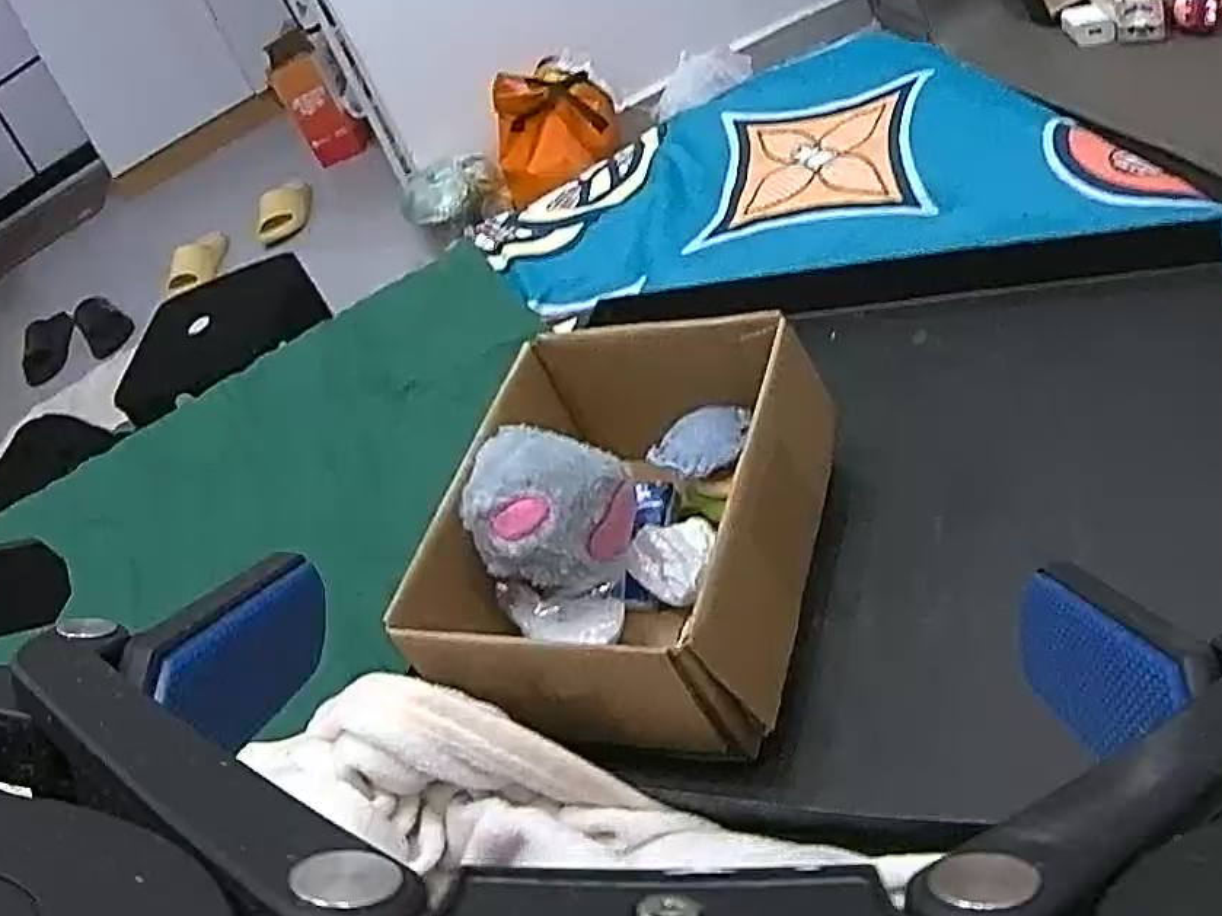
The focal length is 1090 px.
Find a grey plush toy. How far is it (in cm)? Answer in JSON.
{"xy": [551, 504], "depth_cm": 47.8}
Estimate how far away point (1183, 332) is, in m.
0.543
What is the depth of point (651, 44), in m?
1.881
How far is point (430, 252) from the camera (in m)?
1.748
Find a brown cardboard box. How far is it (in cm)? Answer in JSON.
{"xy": [689, 682], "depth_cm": 40.6}
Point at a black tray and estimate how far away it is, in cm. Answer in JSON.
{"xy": [1053, 399], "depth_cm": 54.9}
